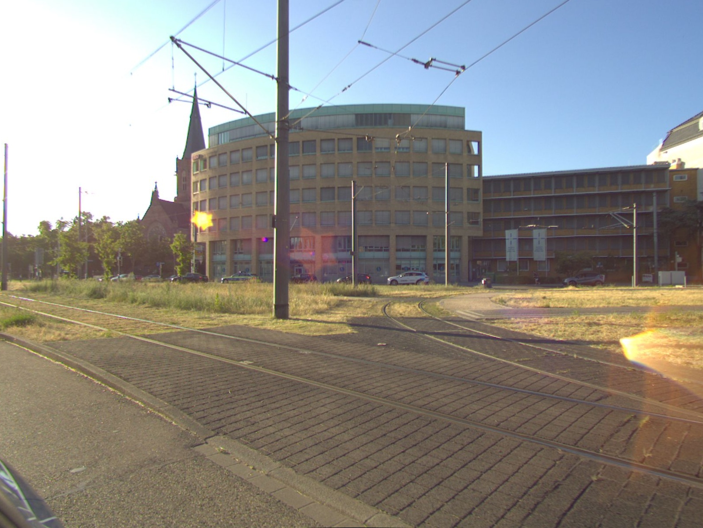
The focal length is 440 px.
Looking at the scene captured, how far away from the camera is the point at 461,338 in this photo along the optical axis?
973 centimetres

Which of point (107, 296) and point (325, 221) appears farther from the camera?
point (325, 221)

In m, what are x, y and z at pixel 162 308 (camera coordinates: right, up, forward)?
(-7.76, -1.76, 18.17)

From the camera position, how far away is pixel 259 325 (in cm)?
1229

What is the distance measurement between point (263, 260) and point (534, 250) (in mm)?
39560

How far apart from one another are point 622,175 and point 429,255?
100 ft

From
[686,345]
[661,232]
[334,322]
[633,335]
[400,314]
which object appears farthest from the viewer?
[661,232]

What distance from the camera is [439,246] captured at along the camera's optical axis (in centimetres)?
7031

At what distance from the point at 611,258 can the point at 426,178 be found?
28.1 m

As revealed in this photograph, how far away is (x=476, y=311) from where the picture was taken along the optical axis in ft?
52.5

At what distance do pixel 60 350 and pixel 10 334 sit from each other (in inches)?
122

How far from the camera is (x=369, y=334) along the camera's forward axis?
10.2m

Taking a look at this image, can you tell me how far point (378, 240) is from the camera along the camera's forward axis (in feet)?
211

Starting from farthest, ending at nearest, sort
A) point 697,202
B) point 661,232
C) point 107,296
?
point 661,232 > point 697,202 > point 107,296

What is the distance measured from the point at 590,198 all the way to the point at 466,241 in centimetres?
1984

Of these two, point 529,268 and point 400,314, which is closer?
point 400,314

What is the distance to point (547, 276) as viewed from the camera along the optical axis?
67003 millimetres

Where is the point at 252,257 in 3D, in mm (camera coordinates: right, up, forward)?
(-15383, 983, 68775)

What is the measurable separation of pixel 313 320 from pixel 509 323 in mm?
5685

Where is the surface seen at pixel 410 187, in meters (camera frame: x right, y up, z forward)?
(8.64, 10.88, 63.97)

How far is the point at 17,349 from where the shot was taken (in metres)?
8.94

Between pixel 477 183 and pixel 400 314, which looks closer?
pixel 400 314

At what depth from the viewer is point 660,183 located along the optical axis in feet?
203
